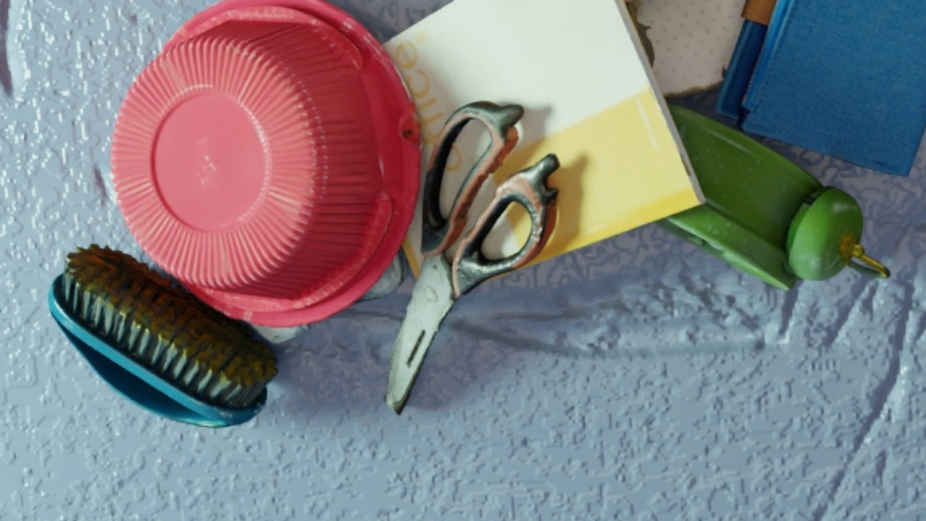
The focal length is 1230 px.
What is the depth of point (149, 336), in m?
0.694
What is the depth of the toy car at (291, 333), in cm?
71.7
